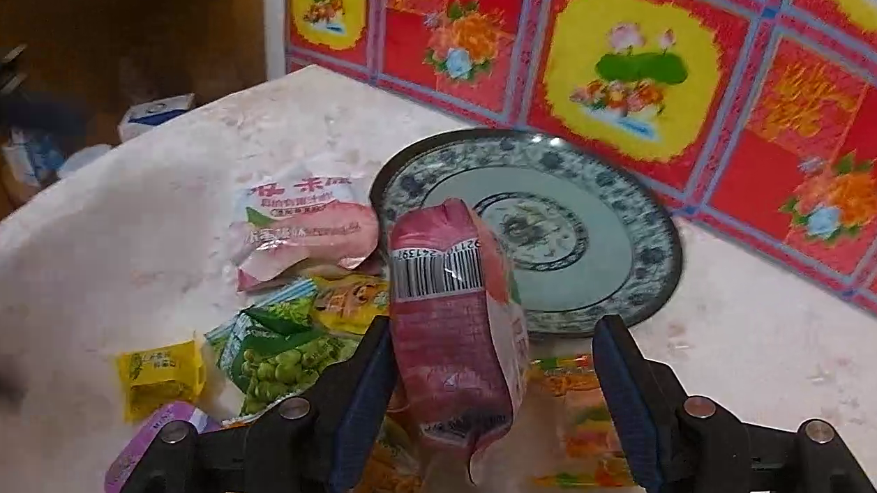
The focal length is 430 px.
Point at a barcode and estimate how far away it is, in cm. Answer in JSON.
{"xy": [419, 272], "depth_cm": 10.2}
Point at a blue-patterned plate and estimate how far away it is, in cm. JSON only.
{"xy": [594, 247], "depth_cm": 23.6}
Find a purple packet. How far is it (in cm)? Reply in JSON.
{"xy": [183, 411], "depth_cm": 10.8}
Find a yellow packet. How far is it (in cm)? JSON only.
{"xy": [159, 376], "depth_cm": 11.4}
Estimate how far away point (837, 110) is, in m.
0.19
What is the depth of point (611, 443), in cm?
12.8
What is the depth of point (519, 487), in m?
0.13
